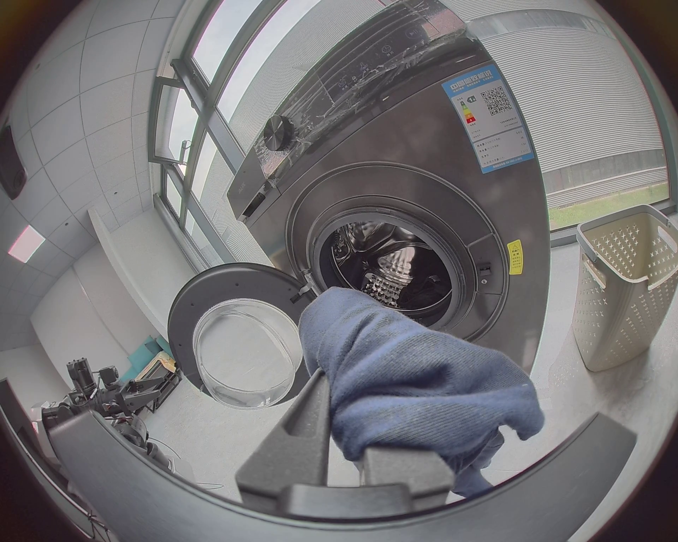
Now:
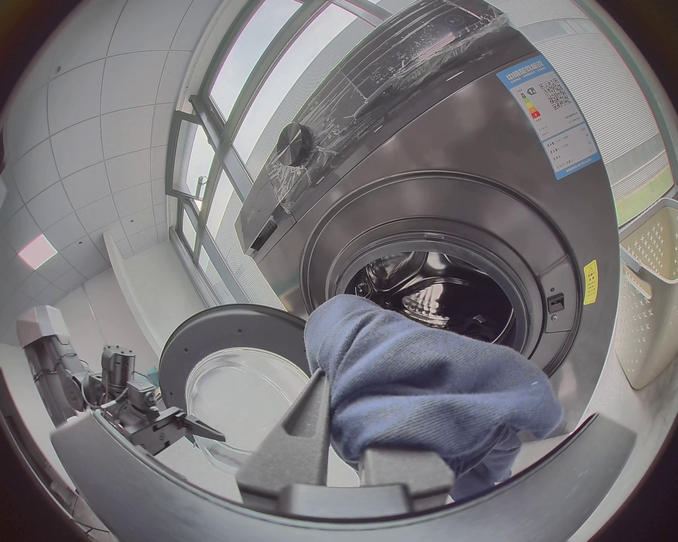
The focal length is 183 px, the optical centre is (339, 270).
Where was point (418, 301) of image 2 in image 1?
[393, 262]
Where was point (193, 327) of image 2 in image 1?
[198, 285]
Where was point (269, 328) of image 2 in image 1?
[261, 282]
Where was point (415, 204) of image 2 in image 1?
[371, 186]
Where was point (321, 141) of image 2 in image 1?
[299, 133]
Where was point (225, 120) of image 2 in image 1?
[208, 82]
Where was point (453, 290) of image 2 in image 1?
[422, 253]
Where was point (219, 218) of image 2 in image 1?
[202, 180]
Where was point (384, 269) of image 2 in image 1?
[362, 231]
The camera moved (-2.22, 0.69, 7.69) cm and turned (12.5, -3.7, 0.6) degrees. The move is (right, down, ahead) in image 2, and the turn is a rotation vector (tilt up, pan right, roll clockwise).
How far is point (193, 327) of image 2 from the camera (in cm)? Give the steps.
Match in image 1: (198, 285)
Lens distortion: too large to triangulate
Depth ≈ 28.9 cm
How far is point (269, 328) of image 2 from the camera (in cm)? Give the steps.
Match in image 1: (261, 282)
Lens distortion: small
With the camera's turn undone = (261, 282) rotated by (-12.5, 3.7, -0.6) degrees = (272, 323)
Disparity in y = 323 − 328 = -5 px, too small to triangulate
Depth ≈ 33.1 cm
